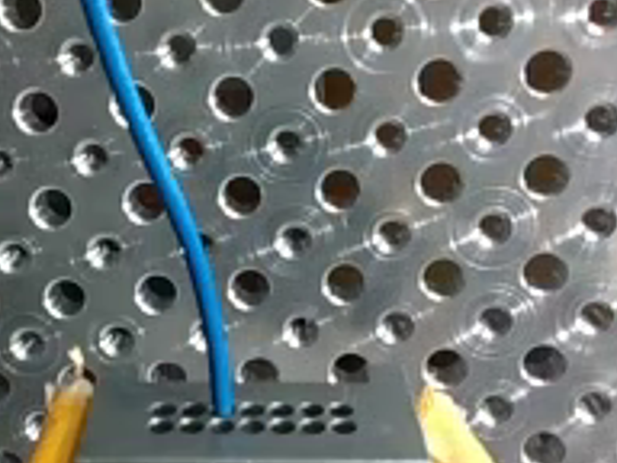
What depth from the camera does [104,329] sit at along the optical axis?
8.12 inches

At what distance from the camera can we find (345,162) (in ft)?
0.642

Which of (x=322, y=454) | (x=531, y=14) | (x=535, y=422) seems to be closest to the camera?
(x=322, y=454)

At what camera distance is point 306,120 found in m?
0.194

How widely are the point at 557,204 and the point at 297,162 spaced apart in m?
0.052

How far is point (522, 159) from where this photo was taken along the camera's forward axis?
0.195m

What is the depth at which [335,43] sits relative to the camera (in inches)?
7.48

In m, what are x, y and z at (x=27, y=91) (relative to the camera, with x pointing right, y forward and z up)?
(-0.057, 0.193, 0.028)

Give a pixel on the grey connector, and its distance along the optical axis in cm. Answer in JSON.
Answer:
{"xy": [252, 435], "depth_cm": 11.1}

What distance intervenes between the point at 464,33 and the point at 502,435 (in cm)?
8.5

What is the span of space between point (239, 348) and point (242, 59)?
0.200ft

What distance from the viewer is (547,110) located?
19.3 cm

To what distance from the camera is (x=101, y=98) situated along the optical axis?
0.193 m

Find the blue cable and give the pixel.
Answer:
[149,146]

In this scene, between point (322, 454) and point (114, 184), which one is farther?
point (114, 184)

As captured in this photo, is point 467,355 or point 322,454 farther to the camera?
point 467,355

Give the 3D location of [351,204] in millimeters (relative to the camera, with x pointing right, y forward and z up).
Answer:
(9, 199, 6)

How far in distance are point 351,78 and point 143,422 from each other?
100 mm

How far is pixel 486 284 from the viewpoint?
20.2 cm
